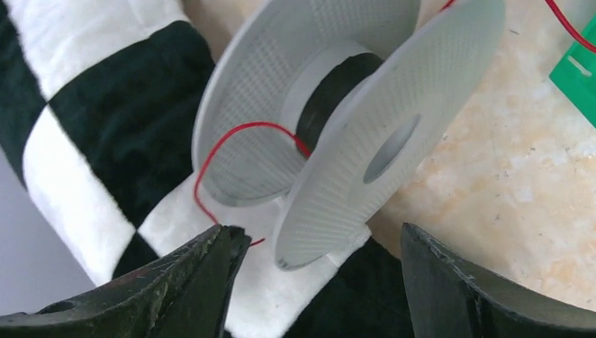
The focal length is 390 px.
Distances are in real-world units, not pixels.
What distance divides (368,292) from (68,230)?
29.6 cm

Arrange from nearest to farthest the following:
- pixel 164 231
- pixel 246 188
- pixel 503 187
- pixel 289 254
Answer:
pixel 289 254
pixel 246 188
pixel 503 187
pixel 164 231

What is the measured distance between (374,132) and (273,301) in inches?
7.03

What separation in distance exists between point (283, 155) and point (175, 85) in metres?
0.156

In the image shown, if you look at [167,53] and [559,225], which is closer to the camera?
[559,225]

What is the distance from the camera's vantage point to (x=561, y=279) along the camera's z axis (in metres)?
0.288

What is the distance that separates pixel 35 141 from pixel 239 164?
25.4 cm

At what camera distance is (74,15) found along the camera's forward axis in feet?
1.258

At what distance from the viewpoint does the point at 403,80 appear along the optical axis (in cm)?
16.4

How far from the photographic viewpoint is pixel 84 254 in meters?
0.392

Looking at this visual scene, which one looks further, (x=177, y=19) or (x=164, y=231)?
(x=177, y=19)

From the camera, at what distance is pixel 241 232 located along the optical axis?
9.26 inches

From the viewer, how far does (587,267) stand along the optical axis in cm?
27.2

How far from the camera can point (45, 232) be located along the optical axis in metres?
0.607

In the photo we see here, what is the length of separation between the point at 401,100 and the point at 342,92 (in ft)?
0.142

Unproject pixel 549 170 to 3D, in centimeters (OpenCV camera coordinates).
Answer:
(18.5, 0.1, 27.2)

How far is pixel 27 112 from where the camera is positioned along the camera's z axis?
383 mm

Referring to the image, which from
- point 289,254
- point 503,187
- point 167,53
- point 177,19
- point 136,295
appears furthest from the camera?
point 177,19

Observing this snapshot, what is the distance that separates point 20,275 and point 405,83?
62.7 cm

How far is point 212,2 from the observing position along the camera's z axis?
45.7 centimetres

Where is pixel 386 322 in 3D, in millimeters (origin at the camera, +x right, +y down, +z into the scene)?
(68, 117, 290)

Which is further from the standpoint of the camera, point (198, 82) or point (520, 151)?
point (198, 82)

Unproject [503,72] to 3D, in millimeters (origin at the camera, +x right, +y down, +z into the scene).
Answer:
(150, -70, 273)
